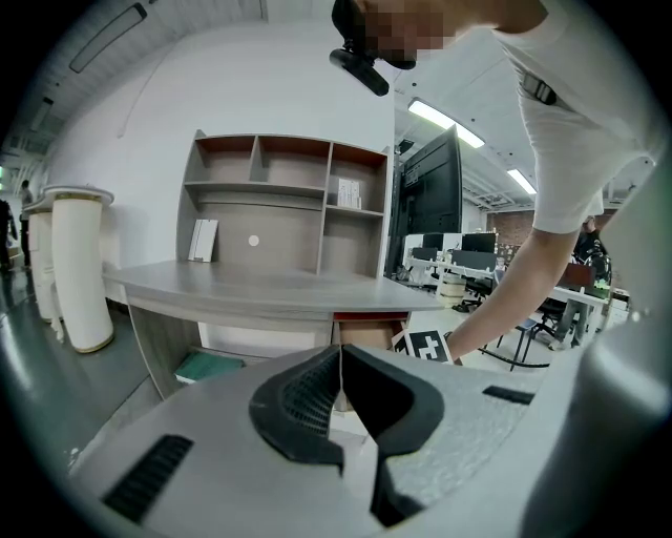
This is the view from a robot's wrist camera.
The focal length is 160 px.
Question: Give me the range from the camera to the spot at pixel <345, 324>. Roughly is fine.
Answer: 418 millimeters

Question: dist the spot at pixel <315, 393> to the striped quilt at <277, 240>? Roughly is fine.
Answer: I can't see the striped quilt here.

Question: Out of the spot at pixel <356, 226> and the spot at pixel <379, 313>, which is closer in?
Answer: the spot at pixel <379, 313>

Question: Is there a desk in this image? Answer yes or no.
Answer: yes

